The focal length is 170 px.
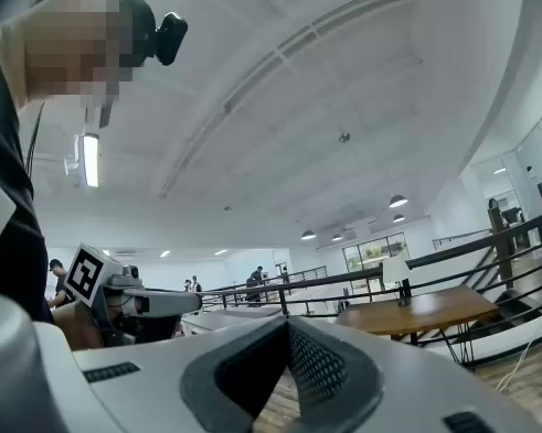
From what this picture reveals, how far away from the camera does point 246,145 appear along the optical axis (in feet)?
10.98

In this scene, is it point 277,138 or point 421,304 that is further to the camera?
point 277,138

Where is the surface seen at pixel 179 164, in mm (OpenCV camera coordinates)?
(-1730, -998, 3002)

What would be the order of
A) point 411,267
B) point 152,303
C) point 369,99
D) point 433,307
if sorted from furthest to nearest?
point 369,99 > point 411,267 > point 433,307 > point 152,303

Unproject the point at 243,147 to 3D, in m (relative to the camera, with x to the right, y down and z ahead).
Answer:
(-0.577, -1.422, 3.366)

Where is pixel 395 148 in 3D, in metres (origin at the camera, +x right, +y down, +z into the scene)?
(3.202, -1.926, 3.597)

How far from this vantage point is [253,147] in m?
3.41

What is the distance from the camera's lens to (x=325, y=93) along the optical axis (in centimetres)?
238.8

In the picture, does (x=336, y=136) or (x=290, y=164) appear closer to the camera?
(x=336, y=136)

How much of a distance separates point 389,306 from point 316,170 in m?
3.91

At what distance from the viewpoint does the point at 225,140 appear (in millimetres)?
3113

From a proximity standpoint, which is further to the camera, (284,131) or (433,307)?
(284,131)

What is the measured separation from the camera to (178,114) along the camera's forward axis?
7.276ft

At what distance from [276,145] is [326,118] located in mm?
1141

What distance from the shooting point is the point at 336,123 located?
3004 millimetres

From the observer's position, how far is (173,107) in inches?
83.09

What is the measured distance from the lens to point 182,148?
2.80 metres

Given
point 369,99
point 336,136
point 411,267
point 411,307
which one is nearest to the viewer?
point 411,307

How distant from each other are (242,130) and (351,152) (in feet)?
8.65

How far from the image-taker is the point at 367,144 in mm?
3552

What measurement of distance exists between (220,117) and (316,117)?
169.3 cm

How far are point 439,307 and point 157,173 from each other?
4.50 metres

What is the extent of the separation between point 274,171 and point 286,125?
1372mm
